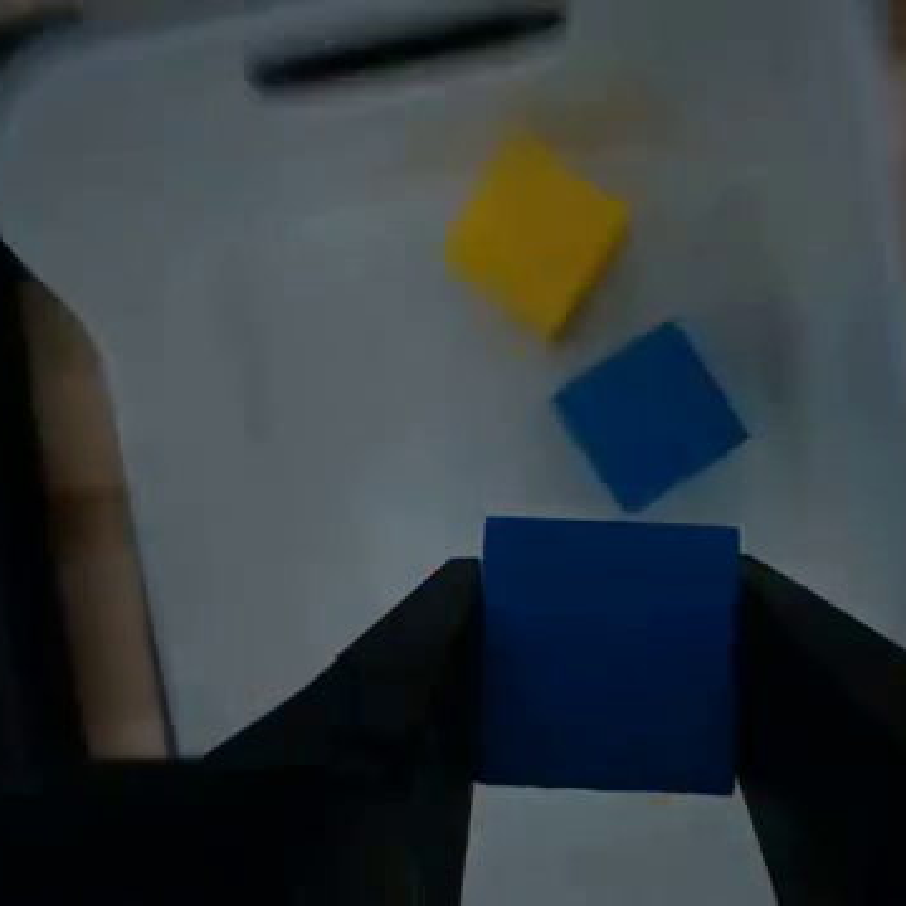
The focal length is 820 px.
Operator: Going from the yellow block at (537, 230) to the blue block at (607, 650), what are the camera-frame left/right, up/down and forward/back distances?
Robot: Right by 0.007 meters; down by 0.070 meters; back by 0.082 meters
Operator: is the yellow block at (537, 230) less than 0.01 meters across
Return a boolean.
Robot: False
